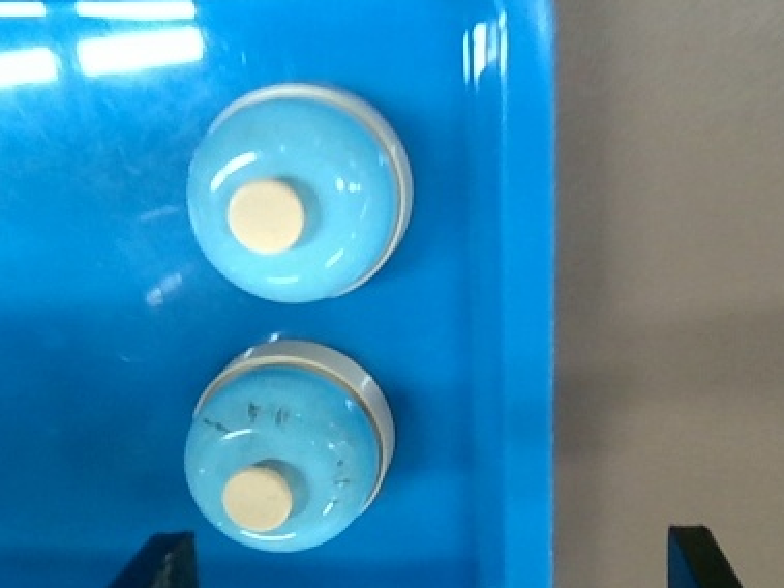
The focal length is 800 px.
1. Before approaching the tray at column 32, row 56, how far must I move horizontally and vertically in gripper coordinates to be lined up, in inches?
left 5.0; up 4.3
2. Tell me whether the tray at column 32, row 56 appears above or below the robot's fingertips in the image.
above
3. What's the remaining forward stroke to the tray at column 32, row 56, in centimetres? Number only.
9.4
